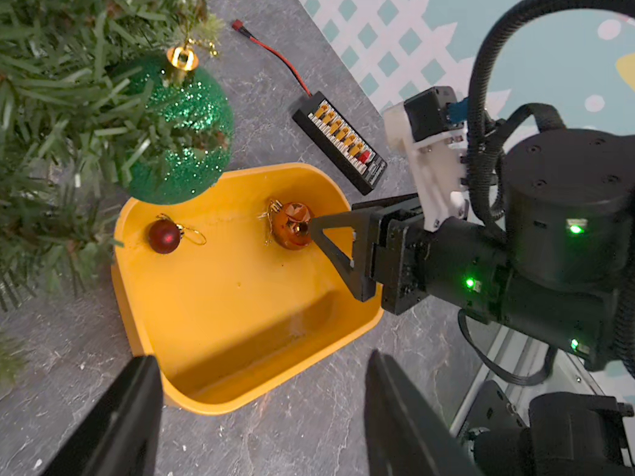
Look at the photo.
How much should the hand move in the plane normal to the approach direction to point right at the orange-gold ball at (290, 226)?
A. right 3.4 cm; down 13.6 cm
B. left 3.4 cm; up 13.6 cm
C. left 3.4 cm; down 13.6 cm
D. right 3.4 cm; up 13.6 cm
A

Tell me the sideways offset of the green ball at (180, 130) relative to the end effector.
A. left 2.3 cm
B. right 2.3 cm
A

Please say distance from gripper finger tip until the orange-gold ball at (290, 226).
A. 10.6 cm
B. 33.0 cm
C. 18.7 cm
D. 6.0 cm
B

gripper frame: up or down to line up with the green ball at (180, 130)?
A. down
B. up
B

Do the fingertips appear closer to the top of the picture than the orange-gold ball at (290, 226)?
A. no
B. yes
A

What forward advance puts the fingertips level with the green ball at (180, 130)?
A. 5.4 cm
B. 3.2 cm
A

